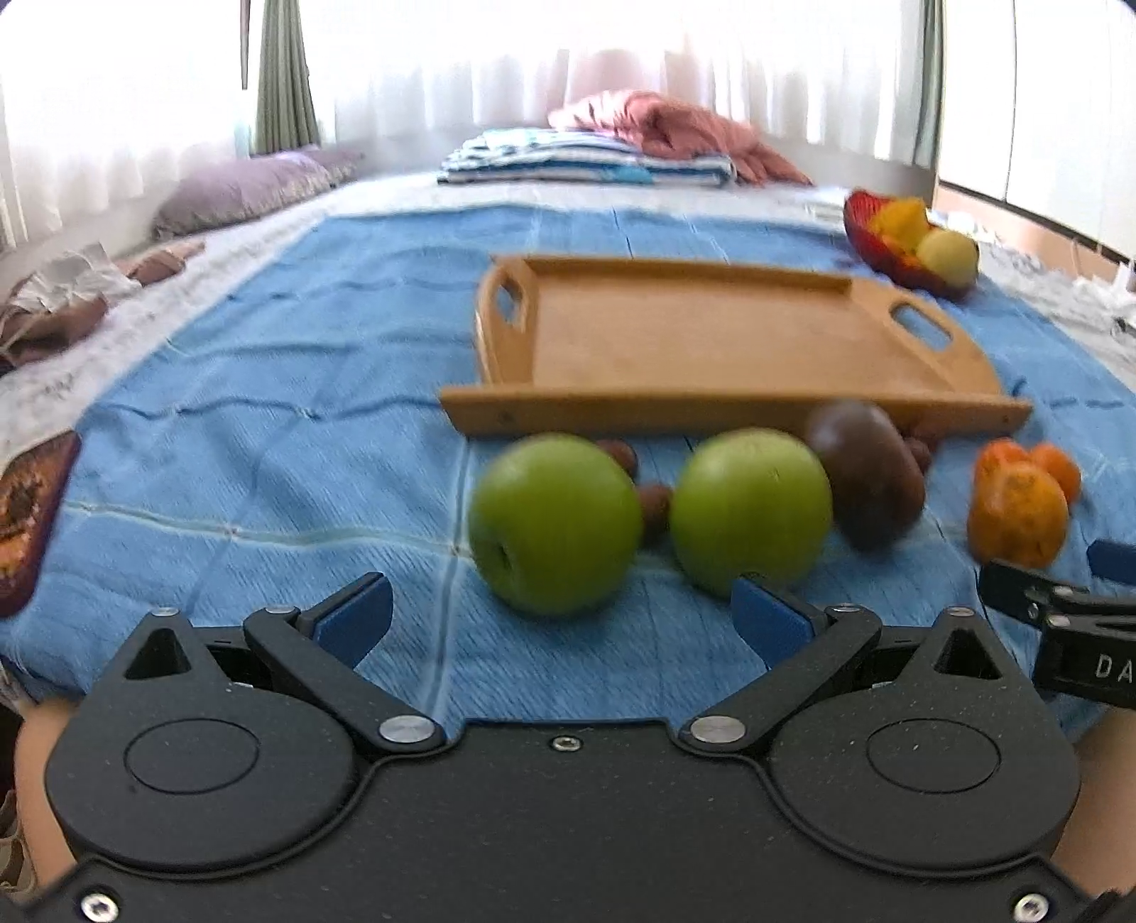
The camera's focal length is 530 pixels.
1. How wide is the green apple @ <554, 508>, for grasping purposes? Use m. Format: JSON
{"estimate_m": 0.05}
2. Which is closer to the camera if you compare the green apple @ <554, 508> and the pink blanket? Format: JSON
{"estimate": "green apple"}
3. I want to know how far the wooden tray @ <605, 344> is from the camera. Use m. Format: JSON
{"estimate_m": 0.34}
